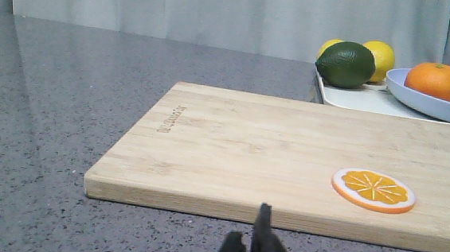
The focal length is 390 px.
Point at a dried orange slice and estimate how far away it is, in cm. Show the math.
Pixel: (373, 189)
Opposite edges: (333, 177), (413, 204)
Span in pixels = √((413 - 333)² + (204 - 177)²) = 84 px
True span ≈ 5.7 cm
Depth = focal length · true span / span in pixels = 390 · 5.7 / 84 = 26.5 cm
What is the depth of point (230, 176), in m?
0.28
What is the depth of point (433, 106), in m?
0.49
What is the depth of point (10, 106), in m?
0.37
